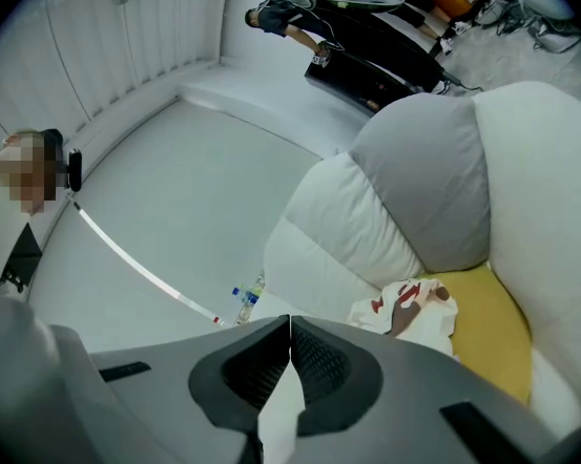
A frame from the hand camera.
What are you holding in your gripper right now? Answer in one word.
Nothing
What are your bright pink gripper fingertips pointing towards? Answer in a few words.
The fingertips are black, not pink.
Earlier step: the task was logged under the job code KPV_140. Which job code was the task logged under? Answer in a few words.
KPV_140
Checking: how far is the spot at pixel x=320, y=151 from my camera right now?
1791 millimeters
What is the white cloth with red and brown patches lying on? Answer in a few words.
A padded sofa
